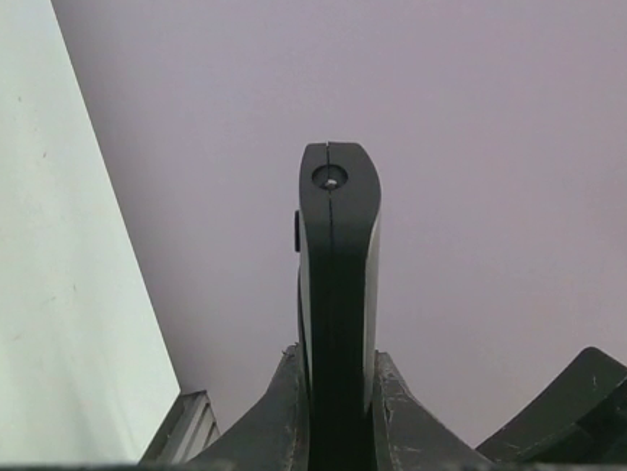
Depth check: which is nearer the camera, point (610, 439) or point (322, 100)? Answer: point (610, 439)
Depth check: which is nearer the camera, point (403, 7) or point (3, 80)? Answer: point (3, 80)
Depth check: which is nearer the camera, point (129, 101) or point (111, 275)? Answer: point (111, 275)
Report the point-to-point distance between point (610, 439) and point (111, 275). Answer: 510mm
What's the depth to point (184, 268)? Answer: 738mm
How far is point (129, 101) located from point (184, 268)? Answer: 212mm
